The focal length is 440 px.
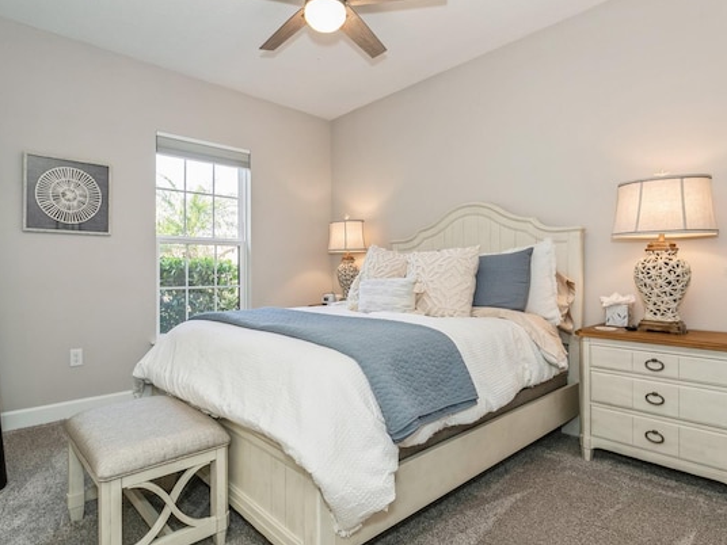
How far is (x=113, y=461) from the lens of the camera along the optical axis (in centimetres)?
132

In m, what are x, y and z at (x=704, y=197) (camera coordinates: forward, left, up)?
(2.16, -1.60, 0.35)

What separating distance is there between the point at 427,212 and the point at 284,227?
53.5 inches

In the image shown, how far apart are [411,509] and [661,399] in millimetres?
1353

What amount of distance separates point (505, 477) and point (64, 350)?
282 cm

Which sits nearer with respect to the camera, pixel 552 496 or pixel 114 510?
pixel 114 510

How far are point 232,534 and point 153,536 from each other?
32cm

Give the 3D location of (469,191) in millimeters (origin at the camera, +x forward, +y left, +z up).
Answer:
(3378, -799, 611)

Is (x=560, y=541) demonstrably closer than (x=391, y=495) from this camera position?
No

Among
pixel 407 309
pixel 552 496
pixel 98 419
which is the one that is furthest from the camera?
pixel 407 309

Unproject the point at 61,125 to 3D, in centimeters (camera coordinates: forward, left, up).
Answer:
(283, 203, 99)

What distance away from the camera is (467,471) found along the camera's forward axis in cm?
188

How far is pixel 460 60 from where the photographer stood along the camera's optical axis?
131 inches

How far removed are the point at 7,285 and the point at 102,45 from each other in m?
1.75

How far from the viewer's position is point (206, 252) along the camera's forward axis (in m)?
3.68

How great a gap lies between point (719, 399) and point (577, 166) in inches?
58.5

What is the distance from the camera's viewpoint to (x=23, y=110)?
268 cm

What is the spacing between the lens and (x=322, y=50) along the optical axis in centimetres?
315

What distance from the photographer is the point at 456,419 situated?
172cm

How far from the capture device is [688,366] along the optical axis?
2.07 metres

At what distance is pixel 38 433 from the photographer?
8.46ft

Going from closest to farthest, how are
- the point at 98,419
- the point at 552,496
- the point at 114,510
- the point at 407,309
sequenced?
the point at 114,510, the point at 98,419, the point at 552,496, the point at 407,309

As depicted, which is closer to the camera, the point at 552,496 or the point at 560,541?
the point at 560,541
